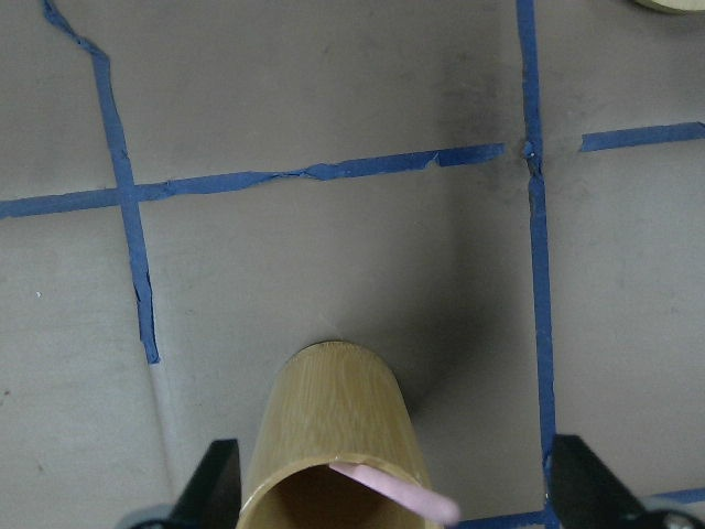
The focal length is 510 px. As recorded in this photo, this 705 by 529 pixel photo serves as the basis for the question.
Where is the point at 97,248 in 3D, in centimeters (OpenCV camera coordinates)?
(-15.2, -0.7, 29.6)

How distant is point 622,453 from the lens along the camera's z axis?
332mm

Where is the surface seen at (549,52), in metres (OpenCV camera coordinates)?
(0.108, -0.119, 0.289)

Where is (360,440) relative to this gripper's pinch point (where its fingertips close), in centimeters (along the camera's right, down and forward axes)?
(-1.0, 0.9, 3.7)

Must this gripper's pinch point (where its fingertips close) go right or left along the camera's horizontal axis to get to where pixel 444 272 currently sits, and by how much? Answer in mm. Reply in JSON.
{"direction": "right", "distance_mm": 41}

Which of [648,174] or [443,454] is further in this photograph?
[443,454]

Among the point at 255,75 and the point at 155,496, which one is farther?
the point at 155,496

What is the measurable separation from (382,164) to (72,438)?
254 mm

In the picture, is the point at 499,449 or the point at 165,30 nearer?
the point at 165,30

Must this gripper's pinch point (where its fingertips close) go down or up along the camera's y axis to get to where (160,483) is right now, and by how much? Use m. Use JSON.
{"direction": "down", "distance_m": 0.081}

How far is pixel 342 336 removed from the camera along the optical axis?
1.019 ft

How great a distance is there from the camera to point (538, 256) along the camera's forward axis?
0.308 m

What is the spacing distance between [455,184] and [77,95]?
219 millimetres

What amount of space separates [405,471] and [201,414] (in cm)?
17.6

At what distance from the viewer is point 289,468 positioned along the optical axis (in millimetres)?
186

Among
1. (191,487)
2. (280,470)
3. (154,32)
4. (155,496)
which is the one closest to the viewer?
(191,487)

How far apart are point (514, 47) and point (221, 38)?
0.538ft

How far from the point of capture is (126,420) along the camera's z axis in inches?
12.37

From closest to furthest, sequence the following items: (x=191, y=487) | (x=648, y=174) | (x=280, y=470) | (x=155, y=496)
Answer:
(x=191, y=487) → (x=280, y=470) → (x=648, y=174) → (x=155, y=496)

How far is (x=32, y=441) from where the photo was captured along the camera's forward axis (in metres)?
0.314

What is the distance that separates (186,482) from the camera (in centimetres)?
32.2

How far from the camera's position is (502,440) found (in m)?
0.327

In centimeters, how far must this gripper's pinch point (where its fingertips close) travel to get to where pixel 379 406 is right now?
7.5

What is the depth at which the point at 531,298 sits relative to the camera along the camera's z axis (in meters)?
0.312

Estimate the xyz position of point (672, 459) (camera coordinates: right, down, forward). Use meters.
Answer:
(0.207, 0.131, 0.334)

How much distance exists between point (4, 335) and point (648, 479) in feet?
1.368

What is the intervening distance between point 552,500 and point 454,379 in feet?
0.567
